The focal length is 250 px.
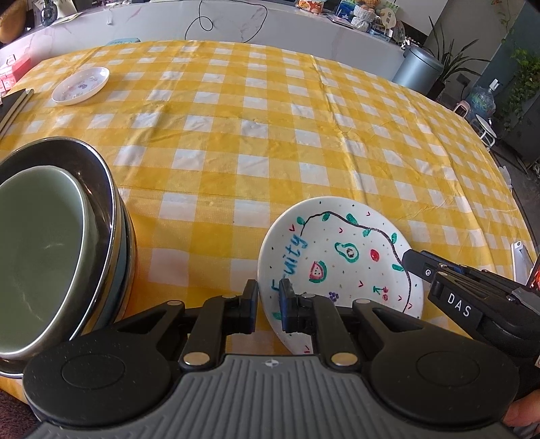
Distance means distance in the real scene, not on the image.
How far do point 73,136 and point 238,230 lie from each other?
23.0 cm

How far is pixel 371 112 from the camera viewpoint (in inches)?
14.03

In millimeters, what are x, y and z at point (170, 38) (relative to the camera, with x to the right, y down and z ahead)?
(-579, -1076, 1065)

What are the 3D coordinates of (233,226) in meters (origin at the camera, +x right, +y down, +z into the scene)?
(-0.031, 0.000, 0.205)

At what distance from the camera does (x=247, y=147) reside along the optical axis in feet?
0.826

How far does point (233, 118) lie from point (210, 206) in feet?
0.408

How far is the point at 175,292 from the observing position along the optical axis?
168 mm

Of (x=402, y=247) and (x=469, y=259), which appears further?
(x=469, y=259)

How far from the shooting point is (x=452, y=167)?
1.134 ft

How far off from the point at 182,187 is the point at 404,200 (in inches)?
9.64

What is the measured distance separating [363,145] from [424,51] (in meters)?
1.481

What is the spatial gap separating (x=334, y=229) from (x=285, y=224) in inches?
1.82

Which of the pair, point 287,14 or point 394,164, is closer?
point 394,164

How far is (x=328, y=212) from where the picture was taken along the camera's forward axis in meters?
0.205

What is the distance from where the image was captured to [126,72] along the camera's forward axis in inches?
11.37

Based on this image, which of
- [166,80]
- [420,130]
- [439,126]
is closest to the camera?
[166,80]

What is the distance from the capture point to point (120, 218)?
9.5 centimetres

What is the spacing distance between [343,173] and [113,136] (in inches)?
10.15

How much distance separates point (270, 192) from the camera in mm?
230

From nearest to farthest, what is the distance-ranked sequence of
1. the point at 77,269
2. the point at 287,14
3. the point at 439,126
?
1. the point at 77,269
2. the point at 439,126
3. the point at 287,14

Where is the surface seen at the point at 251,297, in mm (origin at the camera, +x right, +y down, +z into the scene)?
(-9, 34, 115)

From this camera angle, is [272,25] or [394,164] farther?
[272,25]

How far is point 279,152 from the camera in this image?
258 millimetres
